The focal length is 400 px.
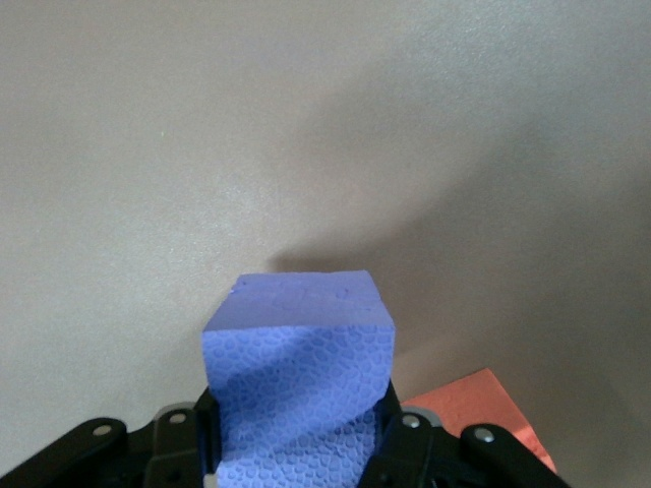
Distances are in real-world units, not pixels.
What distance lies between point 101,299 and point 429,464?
186mm

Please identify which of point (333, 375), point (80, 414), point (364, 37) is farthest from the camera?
point (80, 414)

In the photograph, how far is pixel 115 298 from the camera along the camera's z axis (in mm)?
209

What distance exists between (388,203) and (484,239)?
5.3 cm

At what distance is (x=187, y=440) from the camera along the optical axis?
101 mm

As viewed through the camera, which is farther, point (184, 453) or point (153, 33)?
point (153, 33)

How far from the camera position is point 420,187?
0.651 feet

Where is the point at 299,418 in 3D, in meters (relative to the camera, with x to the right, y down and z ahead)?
(-0.009, 0.054, 0.124)

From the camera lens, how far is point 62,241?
8.02 inches

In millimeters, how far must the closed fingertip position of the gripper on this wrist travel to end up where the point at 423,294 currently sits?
83

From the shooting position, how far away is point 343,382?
0.123 metres

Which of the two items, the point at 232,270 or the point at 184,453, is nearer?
the point at 184,453

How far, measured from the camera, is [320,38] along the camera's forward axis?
18.7 centimetres

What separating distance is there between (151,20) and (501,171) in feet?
0.608

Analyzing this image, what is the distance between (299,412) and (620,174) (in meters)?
0.195

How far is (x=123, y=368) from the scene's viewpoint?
0.215 meters

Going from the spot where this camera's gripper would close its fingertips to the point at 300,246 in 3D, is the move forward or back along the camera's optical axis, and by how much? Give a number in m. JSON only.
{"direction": "forward", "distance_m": 0.039}

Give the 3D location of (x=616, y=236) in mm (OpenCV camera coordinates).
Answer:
(149, -6, 202)

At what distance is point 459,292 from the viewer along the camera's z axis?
0.679ft

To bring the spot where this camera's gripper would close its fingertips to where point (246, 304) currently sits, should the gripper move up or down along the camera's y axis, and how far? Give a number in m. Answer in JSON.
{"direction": "up", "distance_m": 0.043}

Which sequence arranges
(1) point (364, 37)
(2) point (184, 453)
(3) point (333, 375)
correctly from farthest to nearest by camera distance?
(1) point (364, 37), (3) point (333, 375), (2) point (184, 453)

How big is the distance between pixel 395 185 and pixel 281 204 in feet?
0.191

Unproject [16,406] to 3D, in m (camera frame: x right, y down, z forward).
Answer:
(-0.175, 0.088, 0.219)

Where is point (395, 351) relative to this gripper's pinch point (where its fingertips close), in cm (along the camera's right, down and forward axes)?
(4.7, -0.6, 5.1)

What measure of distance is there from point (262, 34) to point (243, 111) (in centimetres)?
3.7

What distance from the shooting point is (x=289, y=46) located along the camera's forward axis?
0.614 feet

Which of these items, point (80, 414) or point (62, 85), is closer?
point (62, 85)
